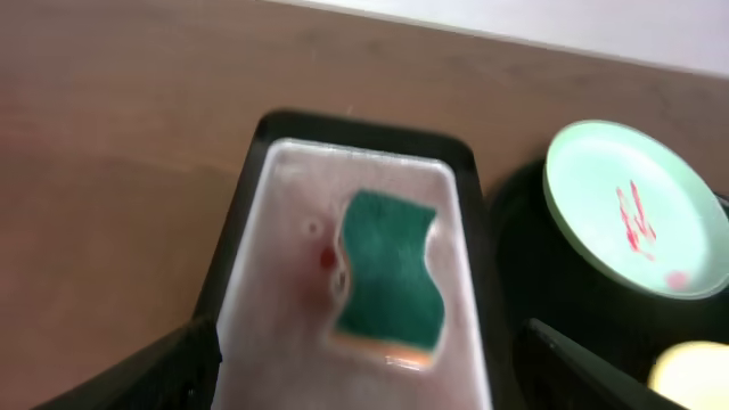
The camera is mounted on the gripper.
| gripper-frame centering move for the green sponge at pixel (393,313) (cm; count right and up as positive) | (2, -10) |
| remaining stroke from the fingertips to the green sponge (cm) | 12 |
